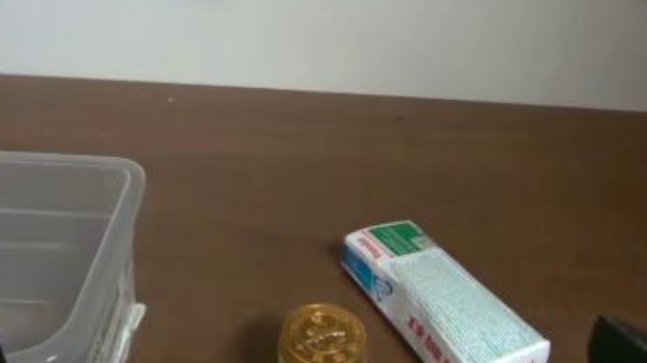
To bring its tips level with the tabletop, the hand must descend 17.1 cm.
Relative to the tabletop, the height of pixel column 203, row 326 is 0.0 cm.
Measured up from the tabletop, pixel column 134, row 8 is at 8.3 cm.
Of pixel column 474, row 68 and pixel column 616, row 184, pixel column 474, row 68 is higher.
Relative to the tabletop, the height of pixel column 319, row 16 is 8.5 cm.
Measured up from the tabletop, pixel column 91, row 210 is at 7.4 cm.
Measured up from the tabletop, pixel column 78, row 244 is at 5.0 cm.
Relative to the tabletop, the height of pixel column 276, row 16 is 8.3 cm.
